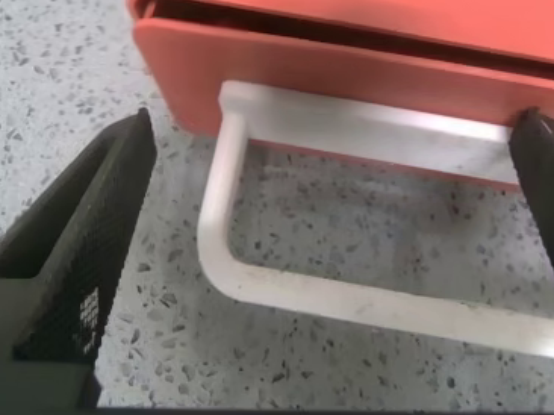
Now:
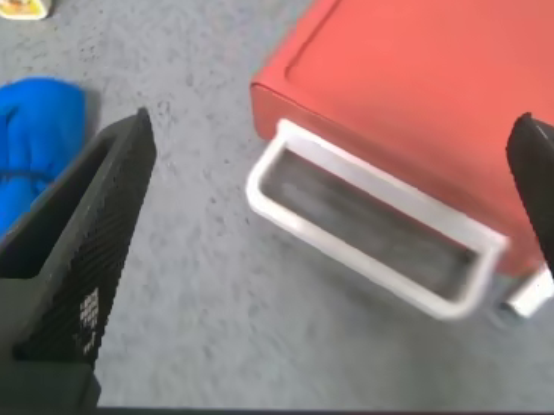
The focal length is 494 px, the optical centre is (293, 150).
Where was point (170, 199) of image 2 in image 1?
hidden
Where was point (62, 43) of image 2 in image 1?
out of view
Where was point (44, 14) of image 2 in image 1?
out of view
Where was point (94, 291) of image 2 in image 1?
on the gripper
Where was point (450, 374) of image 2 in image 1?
out of view
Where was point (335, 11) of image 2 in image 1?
out of view
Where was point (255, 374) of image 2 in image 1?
out of view
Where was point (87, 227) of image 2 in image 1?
on the gripper
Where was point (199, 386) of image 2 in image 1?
out of view
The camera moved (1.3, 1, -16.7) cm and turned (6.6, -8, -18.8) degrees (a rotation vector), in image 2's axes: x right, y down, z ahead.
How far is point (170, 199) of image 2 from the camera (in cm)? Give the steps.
Same point in image 1: hidden, so can't triangulate
Estimated depth ≈ 33.9 cm
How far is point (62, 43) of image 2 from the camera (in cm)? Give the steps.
Same point in image 1: out of view, so can't triangulate
Estimated depth ≈ 39.4 cm
